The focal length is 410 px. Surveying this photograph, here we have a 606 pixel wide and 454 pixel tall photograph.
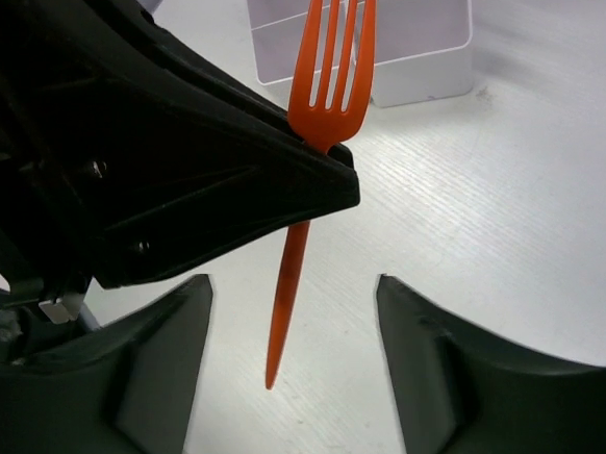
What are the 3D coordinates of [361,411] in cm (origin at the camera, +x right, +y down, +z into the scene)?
(4.9, 15.4, 34.2)

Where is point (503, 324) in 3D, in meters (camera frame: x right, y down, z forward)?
(0.155, 0.075, 0.319)

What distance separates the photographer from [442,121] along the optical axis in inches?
14.99

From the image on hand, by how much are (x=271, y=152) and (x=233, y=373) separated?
0.329m

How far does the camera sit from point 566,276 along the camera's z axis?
0.311 metres

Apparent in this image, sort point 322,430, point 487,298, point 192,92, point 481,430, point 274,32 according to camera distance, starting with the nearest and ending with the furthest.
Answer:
point 481,430, point 192,92, point 487,298, point 322,430, point 274,32

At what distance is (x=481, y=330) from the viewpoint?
93mm

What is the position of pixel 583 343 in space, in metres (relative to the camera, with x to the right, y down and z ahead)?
(0.202, 0.083, 0.297)

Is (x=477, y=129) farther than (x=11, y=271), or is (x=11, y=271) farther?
(x=477, y=129)

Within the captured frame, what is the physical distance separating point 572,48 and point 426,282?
0.236 meters

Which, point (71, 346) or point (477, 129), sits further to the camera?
point (477, 129)

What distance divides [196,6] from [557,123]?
47.3 centimetres

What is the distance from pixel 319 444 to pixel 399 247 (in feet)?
0.598

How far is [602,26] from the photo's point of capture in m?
0.348

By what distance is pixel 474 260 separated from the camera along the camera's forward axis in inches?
13.35

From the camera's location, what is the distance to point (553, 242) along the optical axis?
32.0 cm

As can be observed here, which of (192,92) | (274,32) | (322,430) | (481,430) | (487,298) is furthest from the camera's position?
(274,32)

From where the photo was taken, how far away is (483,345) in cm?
8.2

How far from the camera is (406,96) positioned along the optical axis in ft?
1.260

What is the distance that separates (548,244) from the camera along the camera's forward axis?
32.2 centimetres

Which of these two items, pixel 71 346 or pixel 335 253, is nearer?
pixel 71 346

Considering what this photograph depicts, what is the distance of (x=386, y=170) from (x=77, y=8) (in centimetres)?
32.9

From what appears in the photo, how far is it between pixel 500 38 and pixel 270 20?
0.719ft
